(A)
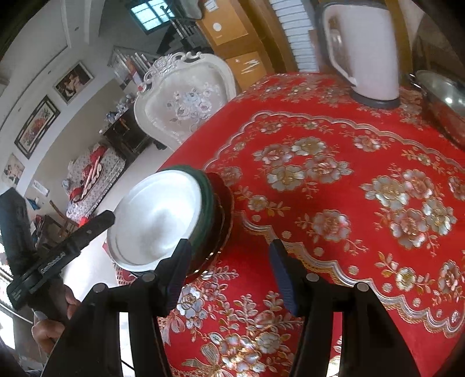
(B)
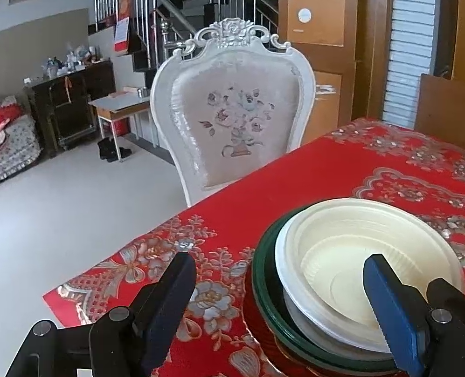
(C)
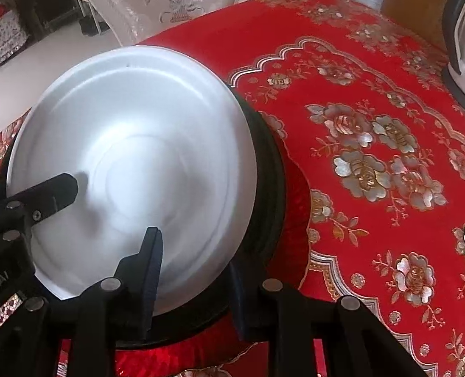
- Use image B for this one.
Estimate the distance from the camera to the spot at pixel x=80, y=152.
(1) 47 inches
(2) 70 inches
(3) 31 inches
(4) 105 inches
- 4
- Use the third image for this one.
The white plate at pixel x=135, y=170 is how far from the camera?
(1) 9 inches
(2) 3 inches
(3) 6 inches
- 3
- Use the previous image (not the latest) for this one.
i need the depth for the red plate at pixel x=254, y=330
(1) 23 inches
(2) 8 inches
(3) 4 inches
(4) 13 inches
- 2
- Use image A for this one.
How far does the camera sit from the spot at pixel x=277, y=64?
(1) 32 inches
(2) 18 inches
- 1
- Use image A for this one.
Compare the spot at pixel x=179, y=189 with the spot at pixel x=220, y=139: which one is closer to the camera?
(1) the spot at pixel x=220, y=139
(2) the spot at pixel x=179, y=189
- 2
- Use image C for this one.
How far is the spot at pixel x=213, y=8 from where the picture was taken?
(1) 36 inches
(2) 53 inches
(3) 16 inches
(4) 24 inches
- 4
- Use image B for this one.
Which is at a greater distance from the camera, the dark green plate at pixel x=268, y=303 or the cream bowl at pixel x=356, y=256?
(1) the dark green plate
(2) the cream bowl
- 2
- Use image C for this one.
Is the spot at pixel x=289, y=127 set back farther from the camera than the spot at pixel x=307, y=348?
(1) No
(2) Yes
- 2
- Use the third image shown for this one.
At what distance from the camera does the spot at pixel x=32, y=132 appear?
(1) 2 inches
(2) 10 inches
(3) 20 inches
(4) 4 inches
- 4
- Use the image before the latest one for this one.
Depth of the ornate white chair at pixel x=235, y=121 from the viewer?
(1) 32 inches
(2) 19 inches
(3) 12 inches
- 1
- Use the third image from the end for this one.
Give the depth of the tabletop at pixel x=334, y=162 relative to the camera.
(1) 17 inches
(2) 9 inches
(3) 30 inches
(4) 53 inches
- 2
